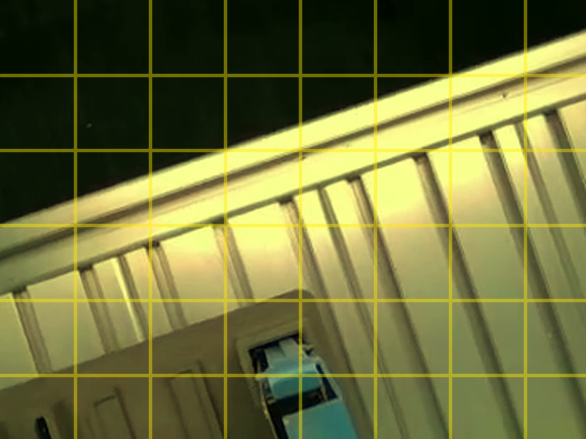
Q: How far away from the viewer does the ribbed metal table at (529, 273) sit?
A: 37.7 cm
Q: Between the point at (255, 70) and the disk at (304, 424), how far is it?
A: 105.6 cm
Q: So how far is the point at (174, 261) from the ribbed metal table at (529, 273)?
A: 20.1 cm
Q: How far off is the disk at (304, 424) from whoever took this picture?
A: 20.9 cm
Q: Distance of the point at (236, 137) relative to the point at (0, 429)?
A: 90.1 cm
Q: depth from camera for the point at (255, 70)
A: 120.9 cm
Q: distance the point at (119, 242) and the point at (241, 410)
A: 11.5 cm
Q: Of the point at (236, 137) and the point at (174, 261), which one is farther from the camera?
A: the point at (236, 137)
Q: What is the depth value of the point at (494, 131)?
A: 38.4 cm
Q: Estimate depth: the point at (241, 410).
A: 35.2 cm
